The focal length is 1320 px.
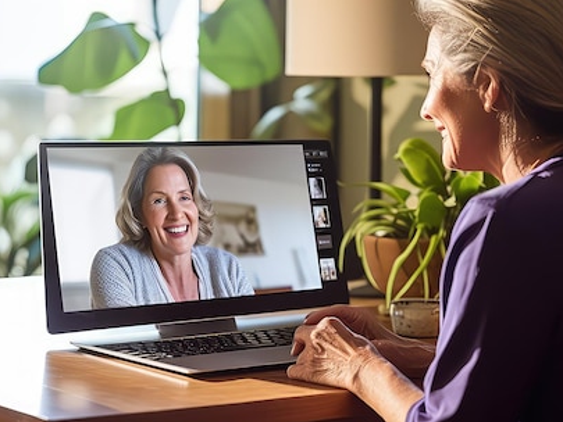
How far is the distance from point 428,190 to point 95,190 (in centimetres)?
75

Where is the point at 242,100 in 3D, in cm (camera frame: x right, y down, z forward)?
(-11, -32, 379)

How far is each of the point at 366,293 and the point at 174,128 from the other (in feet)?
3.82

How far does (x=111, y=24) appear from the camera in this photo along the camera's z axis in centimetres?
337

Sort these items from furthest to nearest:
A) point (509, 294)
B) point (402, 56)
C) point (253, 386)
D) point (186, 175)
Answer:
point (402, 56)
point (186, 175)
point (253, 386)
point (509, 294)

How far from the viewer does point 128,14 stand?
3.56 meters

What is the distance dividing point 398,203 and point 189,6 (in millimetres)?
1262

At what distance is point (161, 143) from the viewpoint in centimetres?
212

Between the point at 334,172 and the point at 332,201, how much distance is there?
0.05 metres

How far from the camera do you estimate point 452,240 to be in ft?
5.11

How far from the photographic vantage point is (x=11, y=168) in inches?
133

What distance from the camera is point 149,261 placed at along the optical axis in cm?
207

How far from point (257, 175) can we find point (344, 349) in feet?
1.62

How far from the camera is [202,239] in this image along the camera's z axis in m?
2.11

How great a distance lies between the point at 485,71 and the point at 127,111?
187 centimetres

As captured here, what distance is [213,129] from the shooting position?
3.74 metres

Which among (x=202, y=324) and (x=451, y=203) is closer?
(x=202, y=324)

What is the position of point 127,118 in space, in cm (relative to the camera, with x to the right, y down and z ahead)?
(-40, -24, 340)

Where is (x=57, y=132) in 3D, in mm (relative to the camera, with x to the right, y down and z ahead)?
(-589, -207, 3488)

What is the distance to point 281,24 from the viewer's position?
12.4 feet

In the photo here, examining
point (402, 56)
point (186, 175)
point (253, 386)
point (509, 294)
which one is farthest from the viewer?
point (402, 56)

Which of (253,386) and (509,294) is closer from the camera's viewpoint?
(509,294)

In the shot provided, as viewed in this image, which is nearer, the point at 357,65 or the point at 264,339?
the point at 264,339
